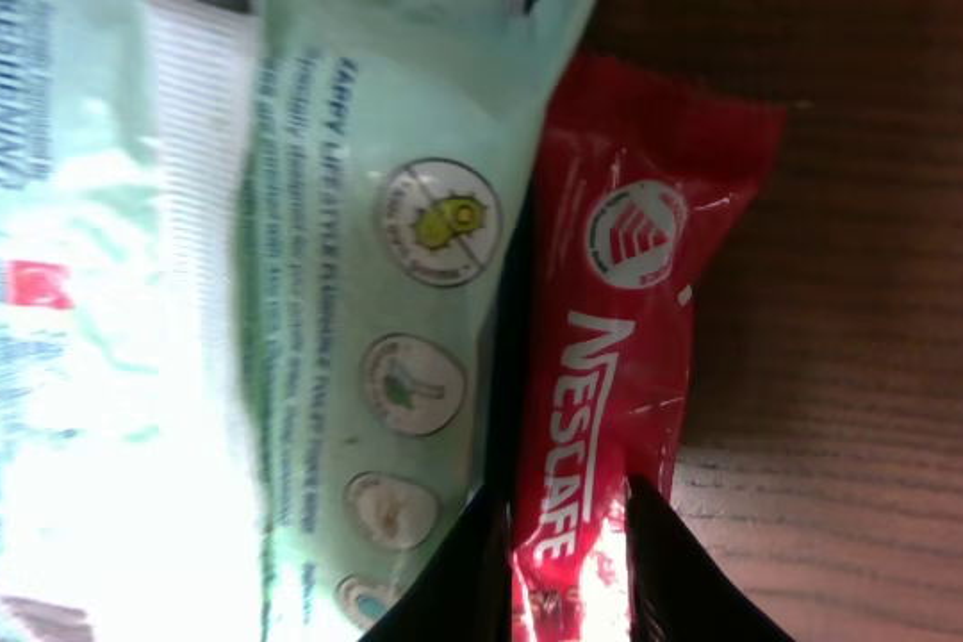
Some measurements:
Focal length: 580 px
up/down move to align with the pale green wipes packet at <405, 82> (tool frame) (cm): up: 6.9
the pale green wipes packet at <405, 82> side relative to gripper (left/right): left
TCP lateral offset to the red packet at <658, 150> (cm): right: 1.3
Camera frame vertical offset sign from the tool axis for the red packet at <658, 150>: up
